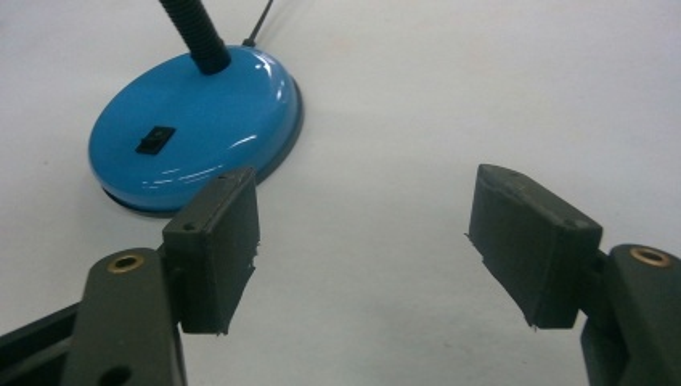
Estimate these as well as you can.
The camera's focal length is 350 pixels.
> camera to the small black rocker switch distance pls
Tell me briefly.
The camera is separated from the small black rocker switch by 0.204m.
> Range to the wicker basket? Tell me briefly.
I can't tell, because I don't see any wicker basket.
